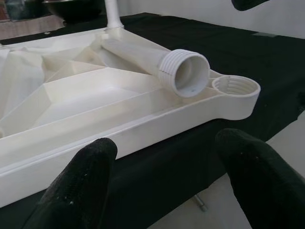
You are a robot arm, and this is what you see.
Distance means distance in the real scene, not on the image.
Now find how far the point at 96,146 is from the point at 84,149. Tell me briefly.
Roughly 5 mm in a straight line.
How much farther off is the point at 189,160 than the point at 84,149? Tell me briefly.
The point at 189,160 is farther by 130 mm.
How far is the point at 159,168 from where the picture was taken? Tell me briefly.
The point at 159,168 sits about 191 mm away.
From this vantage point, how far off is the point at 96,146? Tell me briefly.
The point at 96,146 sits about 84 mm away.
